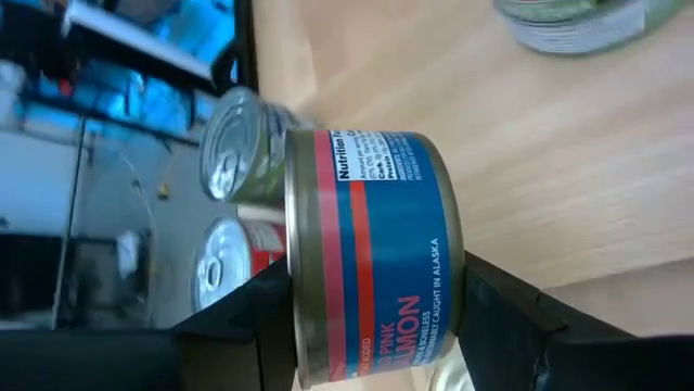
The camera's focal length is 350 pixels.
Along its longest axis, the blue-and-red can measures 7 cm.
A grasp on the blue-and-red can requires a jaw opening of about 4 cm.
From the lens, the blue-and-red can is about 9 cm away.
